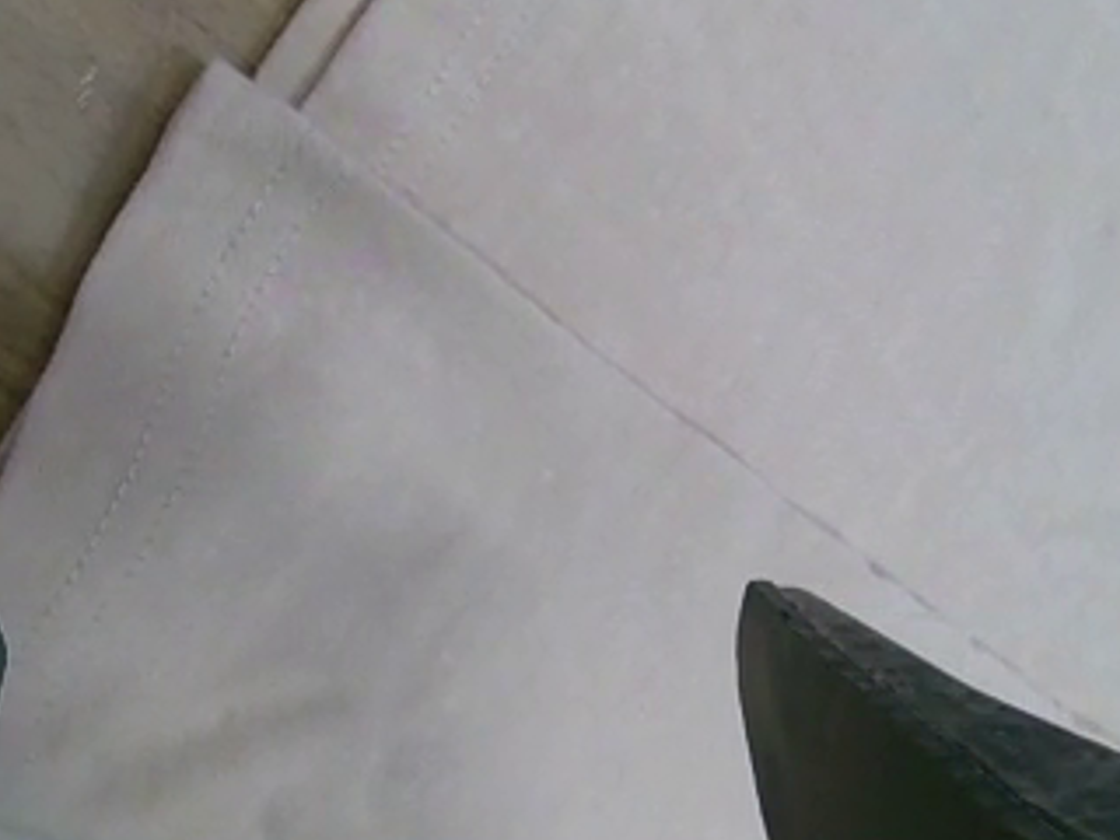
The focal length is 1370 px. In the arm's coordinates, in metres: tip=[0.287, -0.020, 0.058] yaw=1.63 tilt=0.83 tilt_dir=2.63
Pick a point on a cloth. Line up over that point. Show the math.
Cloth: pixel (904, 148)
Where the gripper would land: (200, 518)
Gap right in the picture ≈ 0.132 m
Gap up in the picture ≈ 0.048 m
Picture right, in the arm's axes = (cos(yaw), sin(yaw)) = (cos(1.63), sin(1.63)) = (-0.059, 0.998)
Picture up, in the arm's axes = (-sin(yaw), cos(yaw)) = (-0.998, -0.059)
Move = gap right × picture right + gap up × picture up = 0.132 × (-0.059, 0.998) + 0.048 × (-0.998, -0.059) = (-0.056, 0.129) m
Target = tip + move = (0.287, -0.020) + (-0.056, 0.129) = (0.231, 0.109) m
Length of the move = √((-0.056)² + 0.129²) = 0.141 m
Lined up before moving (within 0.02 m)? 0.141 ≥ 0.02, so no
